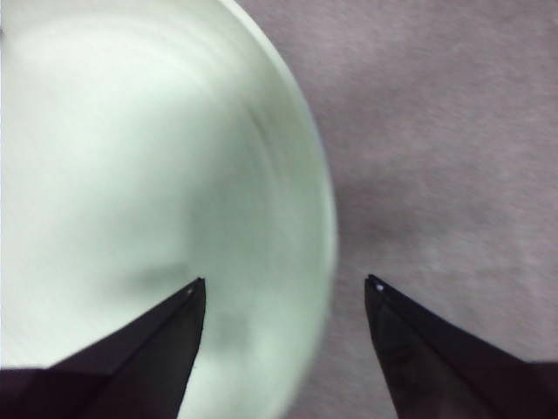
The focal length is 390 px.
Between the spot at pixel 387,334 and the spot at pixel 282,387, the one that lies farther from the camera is the spot at pixel 282,387.
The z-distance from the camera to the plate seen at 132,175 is 174 mm.
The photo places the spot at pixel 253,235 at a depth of 168 mm.
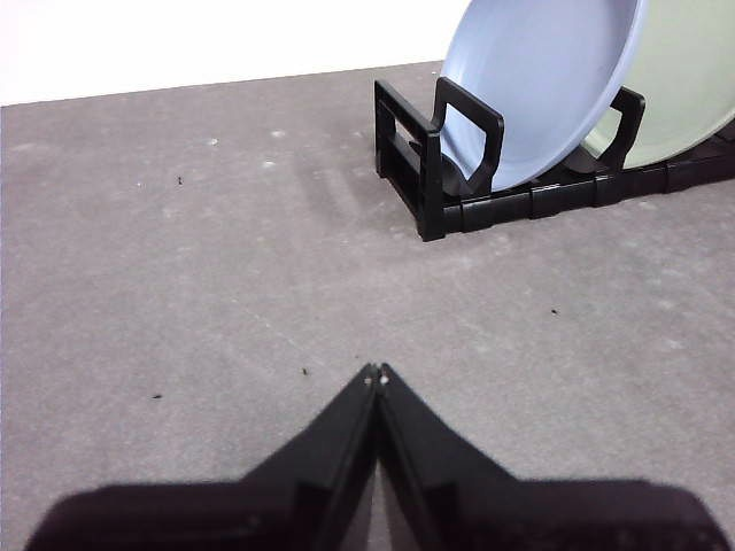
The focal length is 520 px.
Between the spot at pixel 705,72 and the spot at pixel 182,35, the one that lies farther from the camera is the spot at pixel 182,35.
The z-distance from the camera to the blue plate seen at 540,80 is 379 mm.
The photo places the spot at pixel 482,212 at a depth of 370 mm.
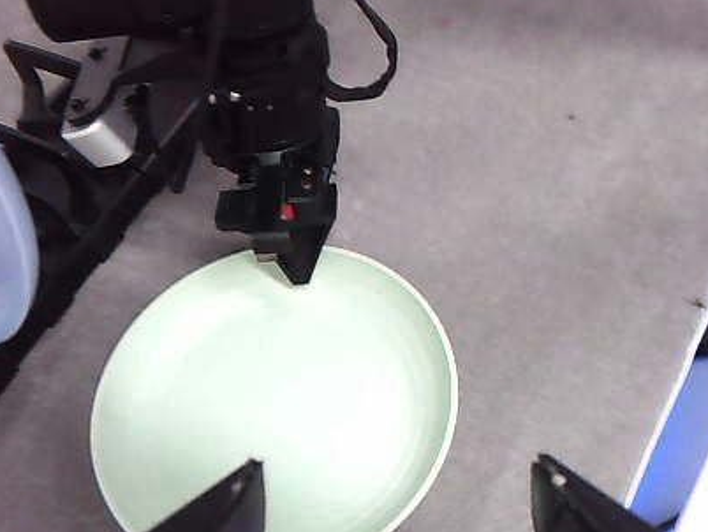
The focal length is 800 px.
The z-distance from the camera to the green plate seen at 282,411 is 453 mm.
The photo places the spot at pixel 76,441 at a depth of 467 mm.
